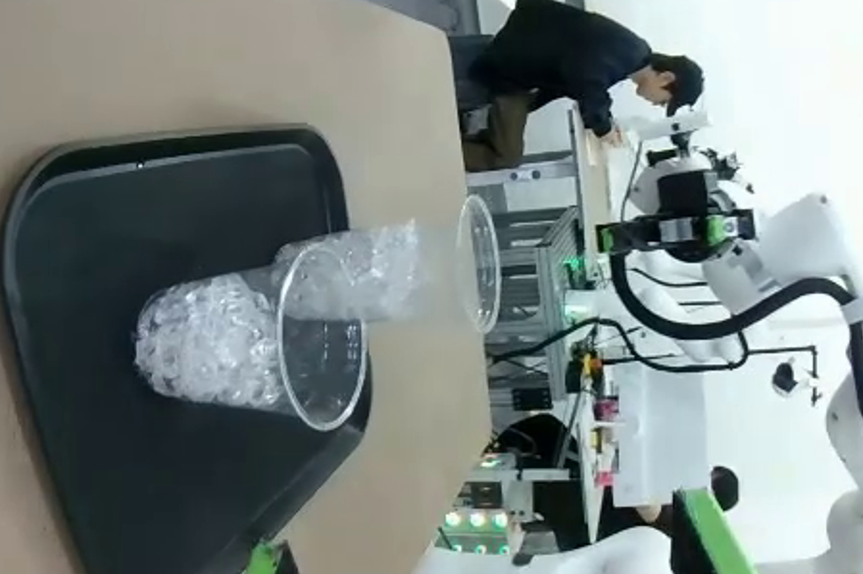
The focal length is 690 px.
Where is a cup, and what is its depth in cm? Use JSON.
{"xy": [223, 338], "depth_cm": 31.7}
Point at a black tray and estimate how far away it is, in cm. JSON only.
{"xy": [168, 486], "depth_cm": 36.7}
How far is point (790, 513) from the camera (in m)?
3.94
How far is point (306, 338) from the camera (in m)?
0.37
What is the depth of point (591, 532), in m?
2.86
